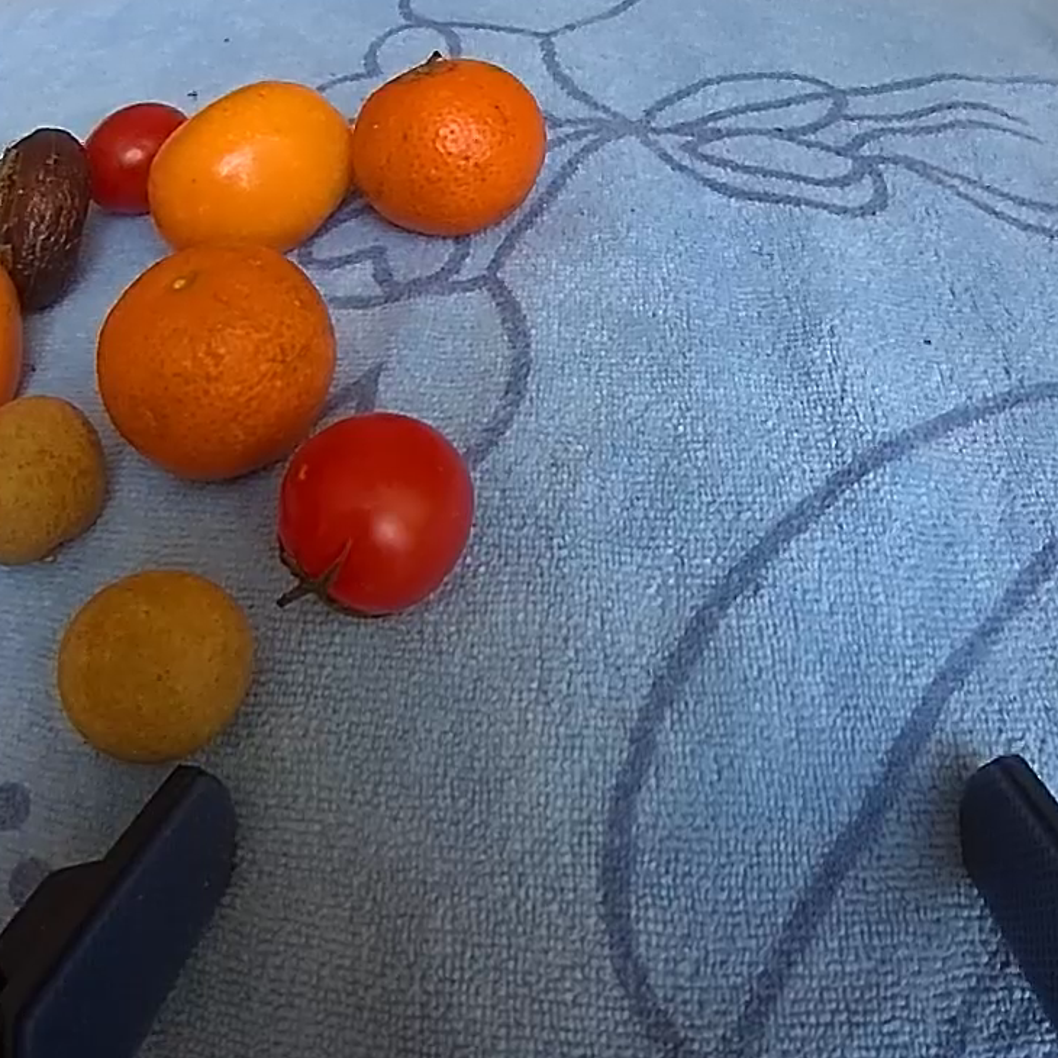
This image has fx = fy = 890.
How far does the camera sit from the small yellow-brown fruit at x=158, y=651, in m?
0.102 metres.

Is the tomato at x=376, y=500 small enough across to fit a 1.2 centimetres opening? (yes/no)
No.

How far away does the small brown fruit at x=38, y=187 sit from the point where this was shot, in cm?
14.9 centimetres.

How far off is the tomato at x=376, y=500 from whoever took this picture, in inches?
4.4 inches.

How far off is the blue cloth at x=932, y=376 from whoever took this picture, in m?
0.150 metres.

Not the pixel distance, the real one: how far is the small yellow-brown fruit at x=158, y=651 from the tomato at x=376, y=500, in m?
0.035 metres.

